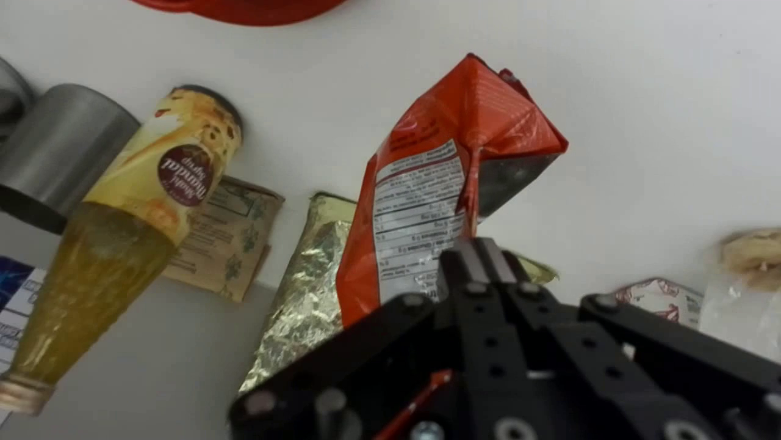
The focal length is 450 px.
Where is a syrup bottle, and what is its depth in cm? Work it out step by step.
Location: (152, 189)
Opposite edges: (69, 218), (150, 283)
Size in the image = √((150 − 69)² + (283 − 218)²) = 104 px
Actual size ≈ 7.5 cm
Depth = focal length × actual size / size in the image = 450 × 7.5 / 104 = 32.5 cm
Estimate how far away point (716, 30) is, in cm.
24.5
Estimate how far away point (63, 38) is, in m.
0.397
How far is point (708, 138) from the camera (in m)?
0.303
